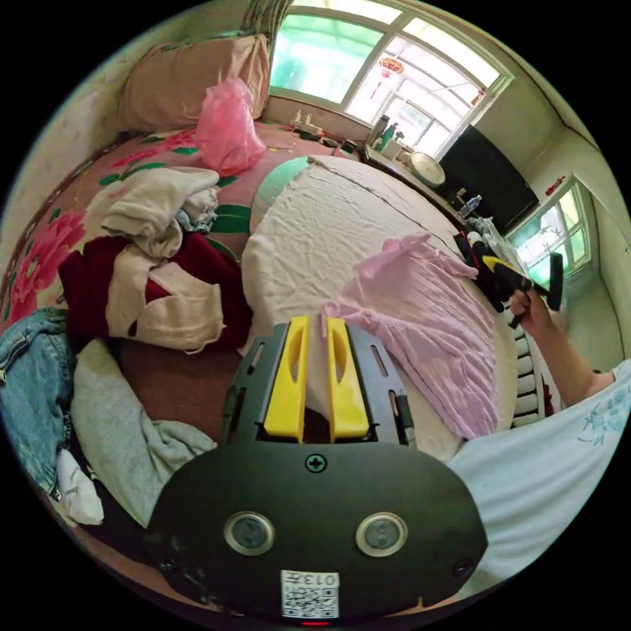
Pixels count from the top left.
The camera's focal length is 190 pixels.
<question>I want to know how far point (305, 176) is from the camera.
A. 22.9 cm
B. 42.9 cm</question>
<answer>B</answer>
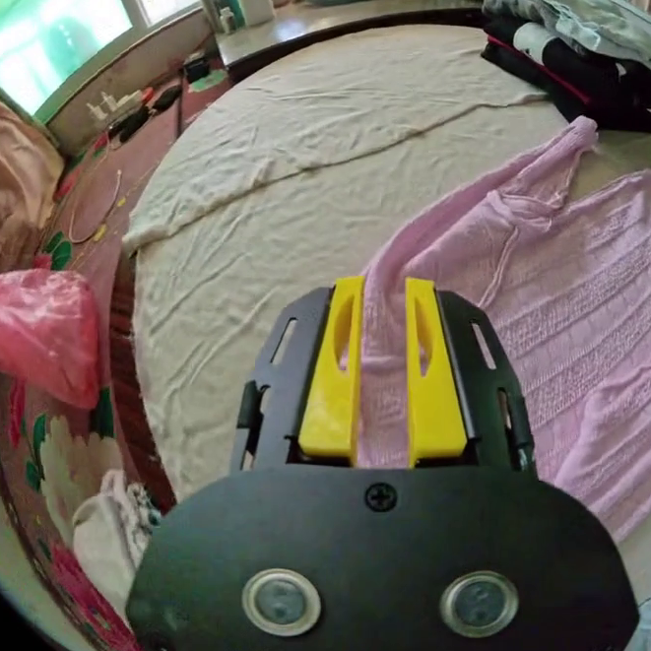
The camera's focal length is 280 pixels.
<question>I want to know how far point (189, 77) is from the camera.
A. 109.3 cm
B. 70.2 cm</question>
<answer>B</answer>
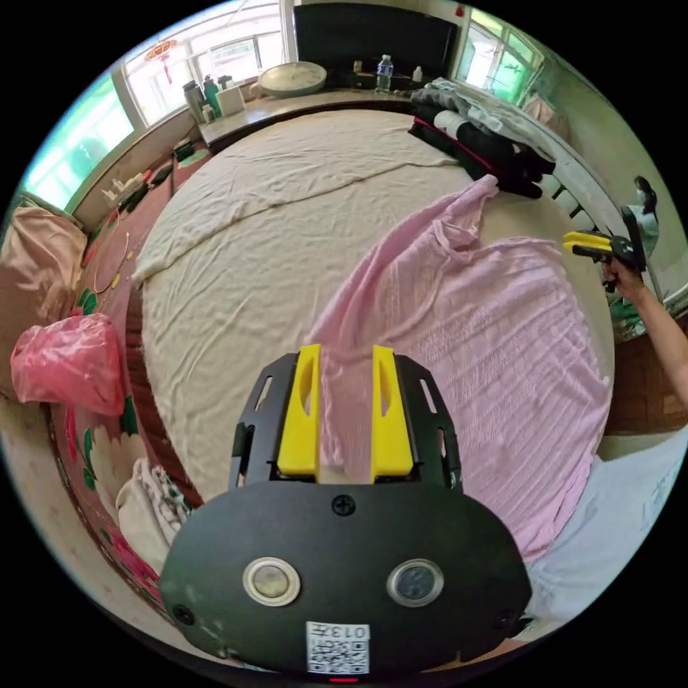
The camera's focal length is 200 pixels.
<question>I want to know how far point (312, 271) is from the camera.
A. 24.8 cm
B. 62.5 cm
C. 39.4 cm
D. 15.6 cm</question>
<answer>A</answer>
